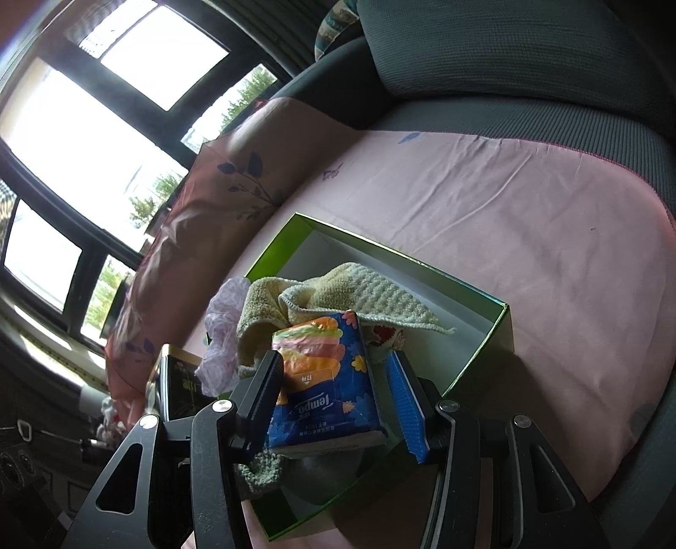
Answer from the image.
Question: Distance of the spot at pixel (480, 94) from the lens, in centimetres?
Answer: About 33.1 cm

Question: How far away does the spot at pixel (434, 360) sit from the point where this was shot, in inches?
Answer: About 7.2 in

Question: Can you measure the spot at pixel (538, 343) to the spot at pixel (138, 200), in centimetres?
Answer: About 151.2 cm

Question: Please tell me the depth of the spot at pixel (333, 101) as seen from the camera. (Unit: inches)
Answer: About 20.4 in

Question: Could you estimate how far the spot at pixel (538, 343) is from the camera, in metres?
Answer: About 0.139 m

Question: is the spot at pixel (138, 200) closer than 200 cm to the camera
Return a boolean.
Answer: True

